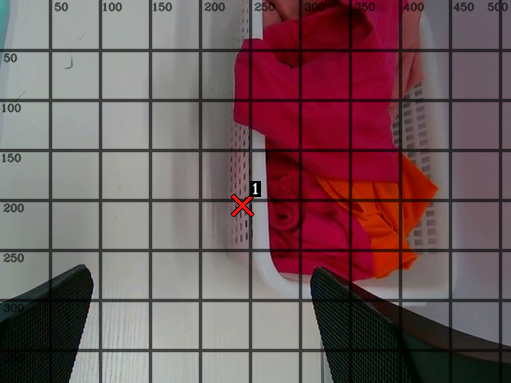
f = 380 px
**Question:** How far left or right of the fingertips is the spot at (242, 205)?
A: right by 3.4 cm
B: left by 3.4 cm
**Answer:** A

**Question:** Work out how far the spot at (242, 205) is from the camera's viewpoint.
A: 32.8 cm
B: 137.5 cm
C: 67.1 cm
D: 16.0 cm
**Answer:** A

